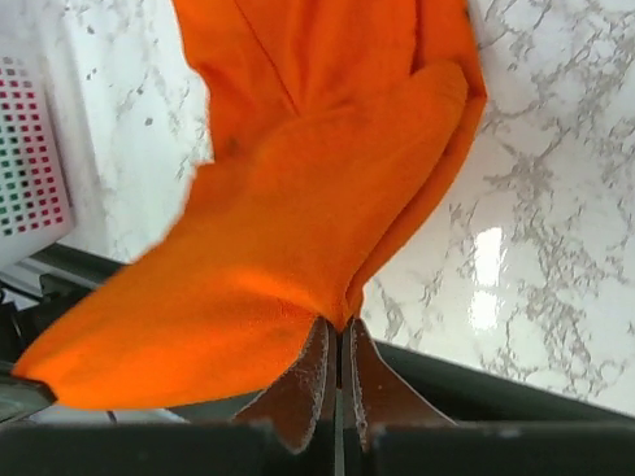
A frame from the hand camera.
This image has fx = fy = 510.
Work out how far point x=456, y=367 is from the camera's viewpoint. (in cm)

It's 30.1 cm away.

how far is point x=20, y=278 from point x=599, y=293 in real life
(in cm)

Estimated: 70.7 cm.

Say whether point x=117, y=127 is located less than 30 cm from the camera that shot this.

No.

